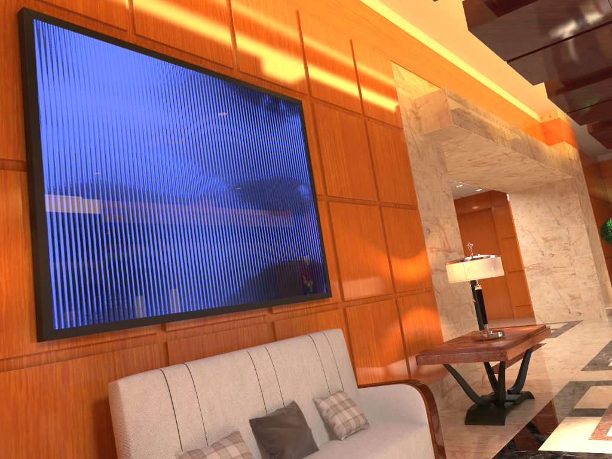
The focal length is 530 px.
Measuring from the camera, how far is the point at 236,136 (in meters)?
3.26

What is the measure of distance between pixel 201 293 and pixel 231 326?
332 millimetres

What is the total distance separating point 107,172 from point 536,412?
3.71 metres

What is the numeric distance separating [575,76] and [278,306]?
17.6 feet

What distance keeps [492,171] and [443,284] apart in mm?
3870

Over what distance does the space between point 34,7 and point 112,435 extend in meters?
1.96

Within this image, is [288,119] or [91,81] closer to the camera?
[91,81]

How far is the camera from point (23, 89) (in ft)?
7.53

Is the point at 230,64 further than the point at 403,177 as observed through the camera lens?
No

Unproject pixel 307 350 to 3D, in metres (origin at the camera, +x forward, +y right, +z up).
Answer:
(3.00, 0.01, -0.81)

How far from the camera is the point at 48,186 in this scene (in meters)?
2.25

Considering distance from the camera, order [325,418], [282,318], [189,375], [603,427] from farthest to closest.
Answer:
[603,427], [282,318], [325,418], [189,375]

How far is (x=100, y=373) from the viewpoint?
2.30m

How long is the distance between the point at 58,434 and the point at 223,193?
147 cm

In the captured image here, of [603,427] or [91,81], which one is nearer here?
[91,81]

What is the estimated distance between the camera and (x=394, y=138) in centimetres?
515

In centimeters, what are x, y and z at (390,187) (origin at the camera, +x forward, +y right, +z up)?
(486, 78, 19)

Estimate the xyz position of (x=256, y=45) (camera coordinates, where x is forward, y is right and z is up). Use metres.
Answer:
(3.72, -0.35, 1.14)

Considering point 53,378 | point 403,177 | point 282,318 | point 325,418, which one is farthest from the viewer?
point 403,177

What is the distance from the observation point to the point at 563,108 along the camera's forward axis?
7611 mm

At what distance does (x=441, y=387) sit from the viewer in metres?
4.88

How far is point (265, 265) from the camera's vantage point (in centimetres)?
321

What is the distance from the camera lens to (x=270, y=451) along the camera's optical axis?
242 cm
